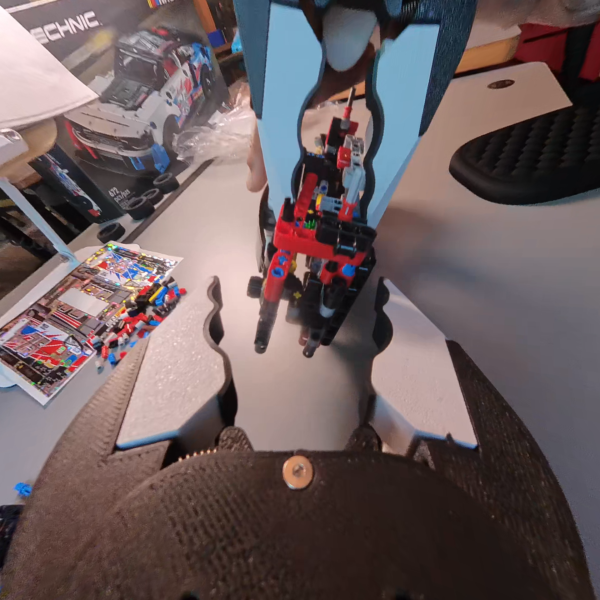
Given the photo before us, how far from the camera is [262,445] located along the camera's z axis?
0.168 meters

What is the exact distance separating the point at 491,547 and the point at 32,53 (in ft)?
1.861

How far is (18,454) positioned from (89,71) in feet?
1.741

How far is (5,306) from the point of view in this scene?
0.382 meters

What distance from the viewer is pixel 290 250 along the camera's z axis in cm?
10.6

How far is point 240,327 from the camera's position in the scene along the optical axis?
237 millimetres

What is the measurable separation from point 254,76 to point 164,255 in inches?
11.61

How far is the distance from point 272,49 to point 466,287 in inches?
7.79

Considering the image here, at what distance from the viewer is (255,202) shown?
0.381 meters

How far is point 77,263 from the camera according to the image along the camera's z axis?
0.390 metres

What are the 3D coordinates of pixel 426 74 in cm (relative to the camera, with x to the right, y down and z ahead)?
(5.8, -10.3, 11.5)

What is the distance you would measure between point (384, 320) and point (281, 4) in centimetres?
13.7

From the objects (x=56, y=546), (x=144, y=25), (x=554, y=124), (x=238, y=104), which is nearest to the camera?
(x=56, y=546)

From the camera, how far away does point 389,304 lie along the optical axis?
0.107 m

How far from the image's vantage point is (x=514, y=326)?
6.80 inches

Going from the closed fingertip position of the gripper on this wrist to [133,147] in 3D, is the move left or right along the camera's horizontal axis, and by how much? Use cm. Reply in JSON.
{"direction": "left", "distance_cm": 31.1}

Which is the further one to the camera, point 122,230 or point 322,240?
point 122,230

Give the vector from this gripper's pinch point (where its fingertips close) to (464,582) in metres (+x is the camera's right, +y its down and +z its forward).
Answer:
(0.025, 0.057, -0.115)

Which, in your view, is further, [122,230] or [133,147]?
[133,147]

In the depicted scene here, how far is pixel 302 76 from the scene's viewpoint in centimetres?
11.6

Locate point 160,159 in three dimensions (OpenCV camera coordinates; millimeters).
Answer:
(-285, -285, 513)

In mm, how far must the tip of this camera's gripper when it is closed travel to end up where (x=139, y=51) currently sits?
580

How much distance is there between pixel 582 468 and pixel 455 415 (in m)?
0.126

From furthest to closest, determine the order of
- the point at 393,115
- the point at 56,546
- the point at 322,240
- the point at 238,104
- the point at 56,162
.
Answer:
the point at 238,104 > the point at 56,162 > the point at 393,115 > the point at 322,240 > the point at 56,546

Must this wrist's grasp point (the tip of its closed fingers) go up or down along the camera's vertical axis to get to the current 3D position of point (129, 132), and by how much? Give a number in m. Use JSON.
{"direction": "up", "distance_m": 0.291}

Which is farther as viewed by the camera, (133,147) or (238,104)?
(238,104)

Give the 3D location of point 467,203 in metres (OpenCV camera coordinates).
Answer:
(0.172, -0.100, 0.259)
